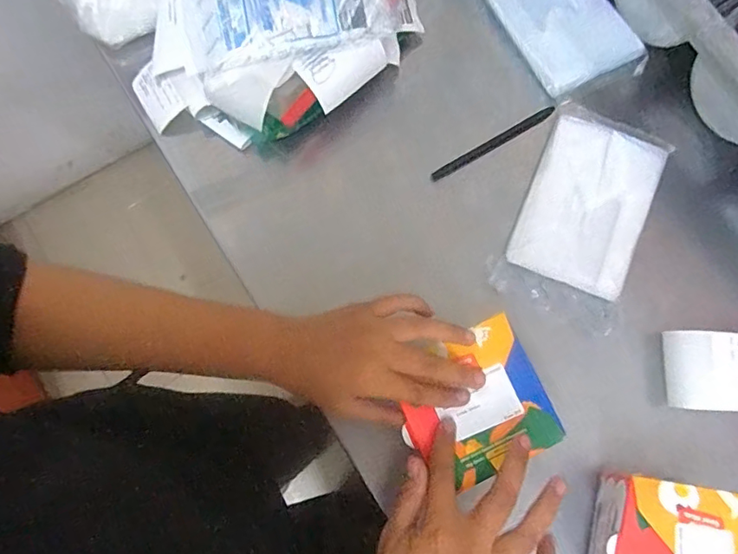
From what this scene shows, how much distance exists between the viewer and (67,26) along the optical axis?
91.5 cm

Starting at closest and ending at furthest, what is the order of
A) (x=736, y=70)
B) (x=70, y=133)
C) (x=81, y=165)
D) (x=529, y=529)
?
1. (x=529, y=529)
2. (x=736, y=70)
3. (x=70, y=133)
4. (x=81, y=165)

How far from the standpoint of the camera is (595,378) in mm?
440

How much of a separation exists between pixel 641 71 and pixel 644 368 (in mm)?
280

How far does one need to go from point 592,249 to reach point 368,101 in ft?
0.814

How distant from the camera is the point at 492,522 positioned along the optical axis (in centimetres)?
32.0

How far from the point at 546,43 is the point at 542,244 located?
0.644 ft

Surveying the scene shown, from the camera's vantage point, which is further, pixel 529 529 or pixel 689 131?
pixel 689 131

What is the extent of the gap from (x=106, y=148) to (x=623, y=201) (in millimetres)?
1274

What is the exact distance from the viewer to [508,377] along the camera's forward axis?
0.379 meters

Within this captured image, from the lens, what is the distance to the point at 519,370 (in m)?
0.380

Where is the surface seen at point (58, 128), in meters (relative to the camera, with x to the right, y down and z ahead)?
(-0.675, -0.322, 1.139)

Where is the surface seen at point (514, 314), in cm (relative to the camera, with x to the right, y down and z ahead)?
(12.8, 3.3, 44.8)

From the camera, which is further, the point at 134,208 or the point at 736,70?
the point at 134,208

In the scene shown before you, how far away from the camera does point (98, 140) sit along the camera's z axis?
126.4 centimetres

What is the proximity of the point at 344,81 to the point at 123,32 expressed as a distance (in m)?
0.222

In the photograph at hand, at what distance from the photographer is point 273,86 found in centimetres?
44.5

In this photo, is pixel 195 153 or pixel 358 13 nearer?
pixel 358 13

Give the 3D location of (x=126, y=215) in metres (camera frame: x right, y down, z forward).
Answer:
(-0.652, -0.165, 1.403)

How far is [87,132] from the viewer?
1191 mm

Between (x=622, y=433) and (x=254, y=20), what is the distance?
466 mm

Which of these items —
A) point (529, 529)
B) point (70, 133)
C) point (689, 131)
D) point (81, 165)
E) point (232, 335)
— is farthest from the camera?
point (81, 165)

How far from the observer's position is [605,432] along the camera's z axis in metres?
0.432
